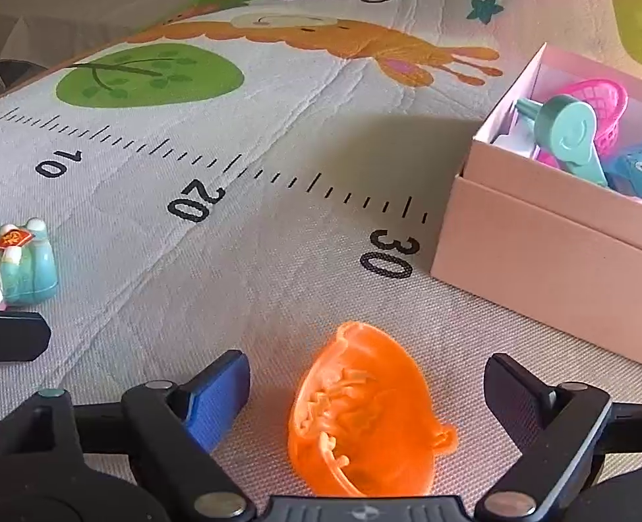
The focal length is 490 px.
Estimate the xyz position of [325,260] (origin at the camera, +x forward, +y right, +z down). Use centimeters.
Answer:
(21.4, 0.2, 0.0)

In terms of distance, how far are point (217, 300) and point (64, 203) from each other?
0.110 meters

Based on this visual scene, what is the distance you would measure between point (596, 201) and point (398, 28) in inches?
18.44

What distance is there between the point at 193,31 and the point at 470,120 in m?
0.288

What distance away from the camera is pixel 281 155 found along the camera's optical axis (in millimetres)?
276

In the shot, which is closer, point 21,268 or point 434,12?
point 21,268

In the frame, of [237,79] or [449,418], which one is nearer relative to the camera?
[449,418]

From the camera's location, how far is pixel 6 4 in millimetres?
960

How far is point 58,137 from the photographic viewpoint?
11.05 inches

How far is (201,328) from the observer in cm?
18.2

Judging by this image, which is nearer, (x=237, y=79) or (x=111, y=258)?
(x=111, y=258)

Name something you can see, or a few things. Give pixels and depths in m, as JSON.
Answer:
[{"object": "teal toy", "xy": [569, 138], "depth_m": 0.195}]

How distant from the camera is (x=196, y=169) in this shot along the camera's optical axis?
262 millimetres

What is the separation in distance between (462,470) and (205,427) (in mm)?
86

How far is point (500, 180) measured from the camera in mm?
165

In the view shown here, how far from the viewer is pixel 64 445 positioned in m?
0.069

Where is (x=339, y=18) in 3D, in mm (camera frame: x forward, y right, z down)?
(569, 19, -306)

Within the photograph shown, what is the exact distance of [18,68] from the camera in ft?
3.176
